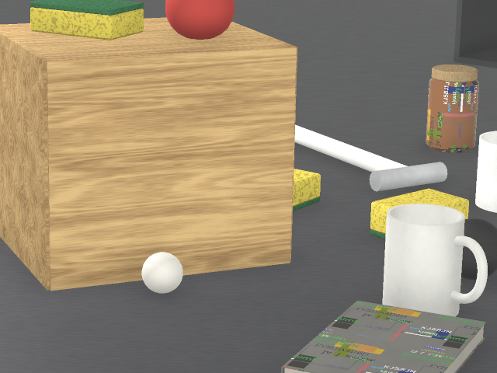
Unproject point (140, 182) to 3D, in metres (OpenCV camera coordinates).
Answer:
(-0.113, -0.004, 1.540)

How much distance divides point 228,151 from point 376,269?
0.213 metres

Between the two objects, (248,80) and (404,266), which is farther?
(248,80)

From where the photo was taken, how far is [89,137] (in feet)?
4.936

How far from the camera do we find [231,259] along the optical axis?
160.6cm

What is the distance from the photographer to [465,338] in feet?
4.509

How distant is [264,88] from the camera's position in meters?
1.570

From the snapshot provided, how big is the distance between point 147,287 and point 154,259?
3.1 cm

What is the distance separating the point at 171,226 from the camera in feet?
5.140

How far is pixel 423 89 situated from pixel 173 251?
1.120 m

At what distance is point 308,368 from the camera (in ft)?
4.247

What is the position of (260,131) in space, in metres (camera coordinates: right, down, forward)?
(0.013, -0.059, 1.581)

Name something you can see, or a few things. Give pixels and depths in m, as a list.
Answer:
- jar [452, 108]: 2.127 m
- ball [162, 273]: 1.506 m

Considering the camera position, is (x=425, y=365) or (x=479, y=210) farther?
(x=479, y=210)

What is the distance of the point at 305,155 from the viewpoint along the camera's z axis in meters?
2.114

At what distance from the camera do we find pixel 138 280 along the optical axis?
61.70 inches

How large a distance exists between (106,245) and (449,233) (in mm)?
360

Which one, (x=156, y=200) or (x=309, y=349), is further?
(x=156, y=200)
